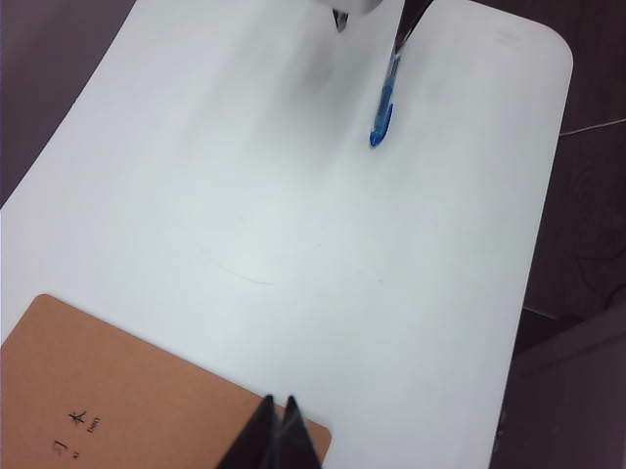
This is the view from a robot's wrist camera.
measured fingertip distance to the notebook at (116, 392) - 28.5 cm
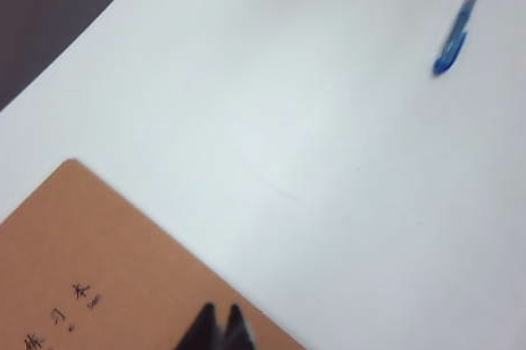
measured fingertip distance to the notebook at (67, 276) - 31.3 cm
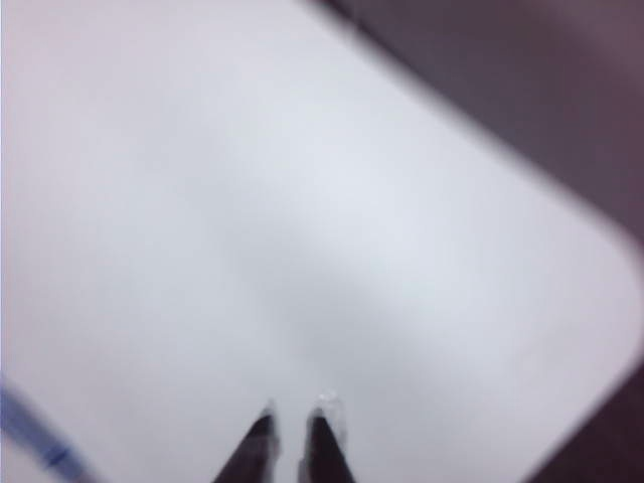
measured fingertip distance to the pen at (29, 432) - 20.7 cm
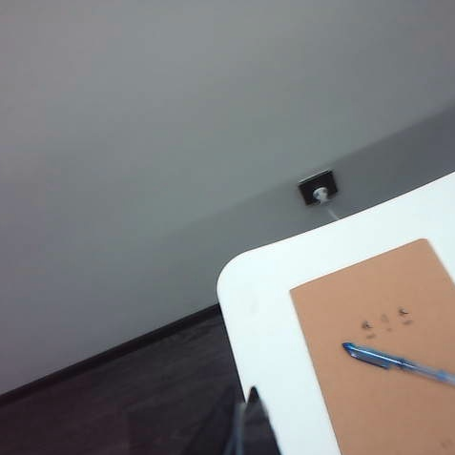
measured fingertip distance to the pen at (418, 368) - 39.5 cm
